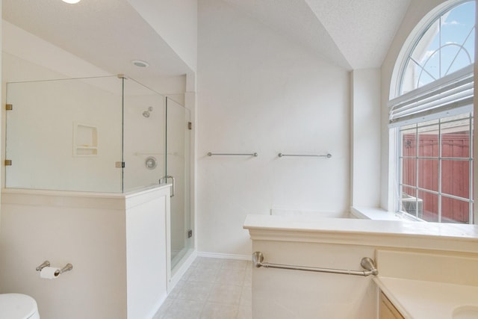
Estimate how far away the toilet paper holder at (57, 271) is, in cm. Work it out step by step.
Edge pixels: (36, 266), (70, 270)
True span ≈ 22.5 cm
Span in pixels = √((70 − 36)² + (270 − 266)²) = 34 px
Focal length ≈ 200 px
Depth = focal length × true span / span in pixels = 200 × 22.5 / 34 = 132.4 cm
